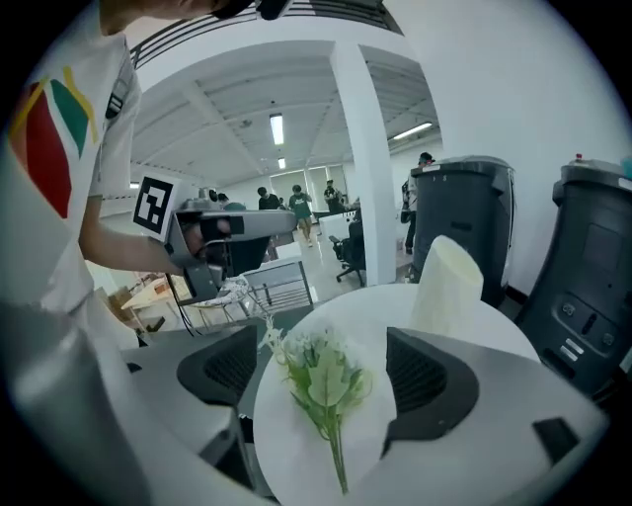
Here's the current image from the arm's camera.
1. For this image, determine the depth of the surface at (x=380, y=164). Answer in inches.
39.7 inches
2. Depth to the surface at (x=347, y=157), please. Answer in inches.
186.0 inches
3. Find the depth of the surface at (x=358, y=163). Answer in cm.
110.4 centimetres
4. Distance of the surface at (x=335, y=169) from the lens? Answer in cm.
480.1 centimetres
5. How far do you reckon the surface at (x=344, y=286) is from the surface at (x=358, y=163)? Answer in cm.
156.2 centimetres
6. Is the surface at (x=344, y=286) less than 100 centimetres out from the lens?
nope
